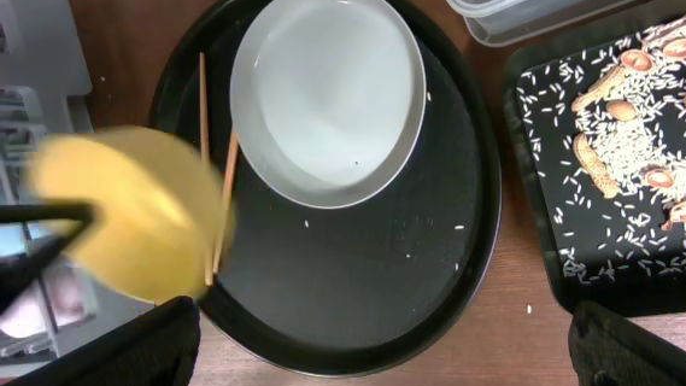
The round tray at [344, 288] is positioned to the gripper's left.
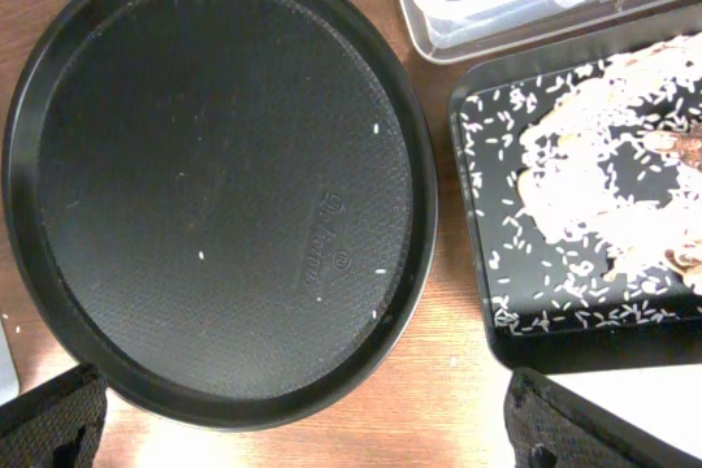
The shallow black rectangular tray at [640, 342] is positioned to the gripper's right.
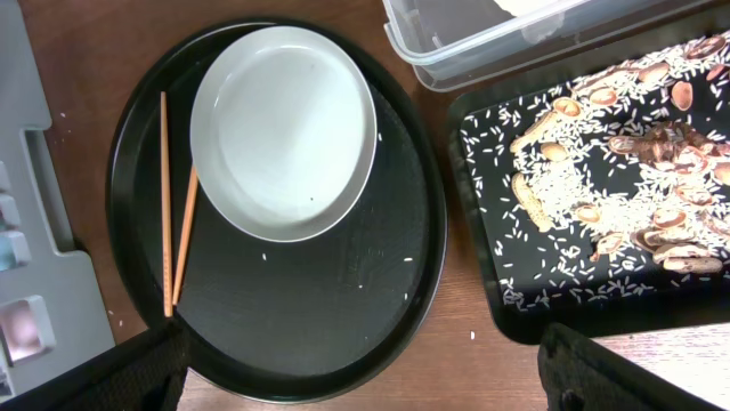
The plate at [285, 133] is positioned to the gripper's left.
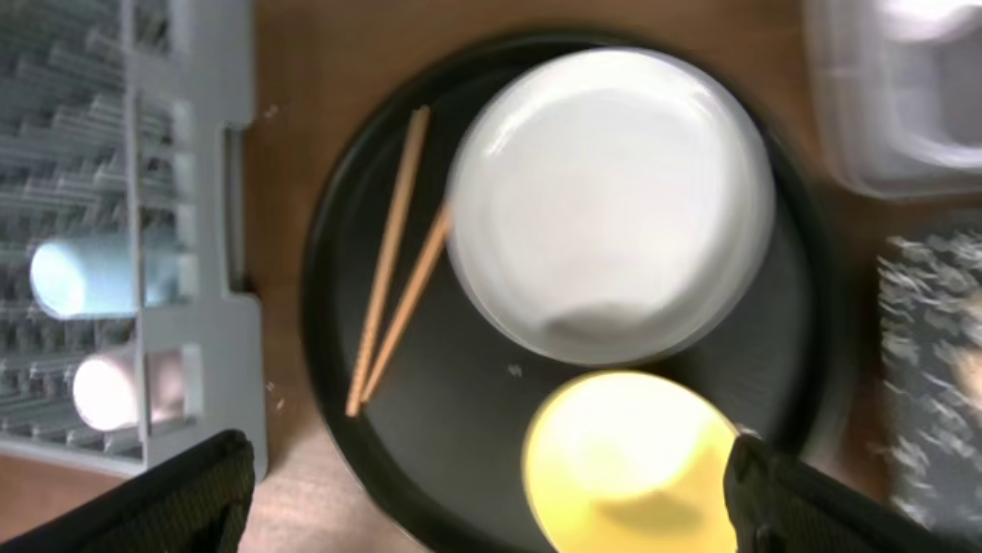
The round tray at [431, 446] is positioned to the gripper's left.
